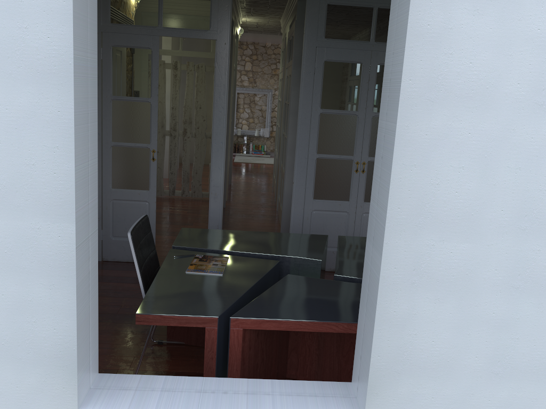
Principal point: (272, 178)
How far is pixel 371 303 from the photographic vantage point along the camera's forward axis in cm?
158

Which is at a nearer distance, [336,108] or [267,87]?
[336,108]

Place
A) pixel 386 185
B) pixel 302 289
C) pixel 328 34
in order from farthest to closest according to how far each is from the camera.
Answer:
pixel 328 34
pixel 302 289
pixel 386 185

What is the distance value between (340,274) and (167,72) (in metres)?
6.66

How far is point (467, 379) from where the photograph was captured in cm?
181

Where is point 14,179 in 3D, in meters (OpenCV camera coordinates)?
(-0.88, 0.00, 1.60)

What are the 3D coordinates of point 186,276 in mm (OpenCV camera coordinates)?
(-504, 573, 2744)

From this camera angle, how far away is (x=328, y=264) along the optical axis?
4744 millimetres

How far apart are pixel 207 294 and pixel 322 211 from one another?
2.32 meters

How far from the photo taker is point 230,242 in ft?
11.2

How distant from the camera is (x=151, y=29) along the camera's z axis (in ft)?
14.0

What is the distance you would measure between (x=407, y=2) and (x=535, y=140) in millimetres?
702

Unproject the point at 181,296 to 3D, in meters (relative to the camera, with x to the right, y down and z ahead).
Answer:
(-0.48, 0.62, 2.48)

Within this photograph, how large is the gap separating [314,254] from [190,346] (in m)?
1.06

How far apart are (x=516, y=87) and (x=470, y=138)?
23 centimetres

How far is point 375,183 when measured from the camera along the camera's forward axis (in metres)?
1.61

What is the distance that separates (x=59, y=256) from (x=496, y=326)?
1.61 meters

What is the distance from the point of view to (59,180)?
63.4 inches

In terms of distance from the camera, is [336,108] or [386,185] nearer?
[386,185]

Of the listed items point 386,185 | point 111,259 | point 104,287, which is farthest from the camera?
point 111,259

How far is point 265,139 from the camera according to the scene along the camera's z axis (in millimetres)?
12931

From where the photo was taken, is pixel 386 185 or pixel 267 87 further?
pixel 267 87

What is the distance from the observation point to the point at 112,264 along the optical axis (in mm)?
4573
